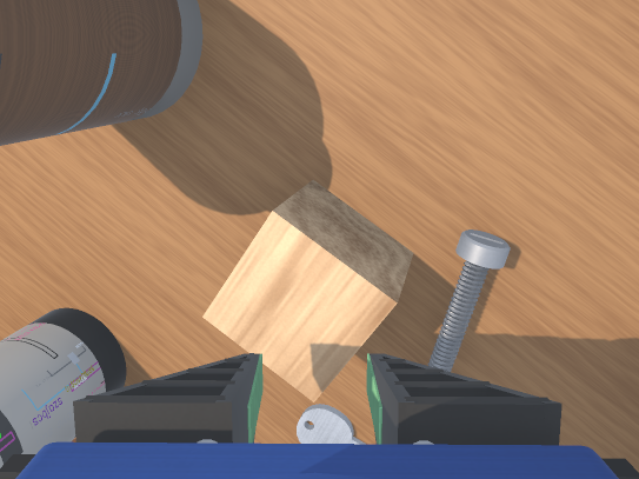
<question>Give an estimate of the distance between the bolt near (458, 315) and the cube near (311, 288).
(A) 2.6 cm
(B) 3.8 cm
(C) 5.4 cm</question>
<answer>(C)</answer>
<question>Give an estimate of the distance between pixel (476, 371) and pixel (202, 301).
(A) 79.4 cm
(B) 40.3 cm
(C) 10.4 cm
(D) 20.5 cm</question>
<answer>(C)</answer>
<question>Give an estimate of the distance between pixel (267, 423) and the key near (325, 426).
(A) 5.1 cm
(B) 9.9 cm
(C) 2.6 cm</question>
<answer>(C)</answer>
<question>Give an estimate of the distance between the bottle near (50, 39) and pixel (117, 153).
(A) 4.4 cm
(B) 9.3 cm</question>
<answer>(B)</answer>
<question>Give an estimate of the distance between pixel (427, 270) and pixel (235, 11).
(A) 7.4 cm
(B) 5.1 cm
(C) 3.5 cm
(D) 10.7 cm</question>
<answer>(D)</answer>
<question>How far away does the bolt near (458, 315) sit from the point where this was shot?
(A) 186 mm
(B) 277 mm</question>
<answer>(A)</answer>
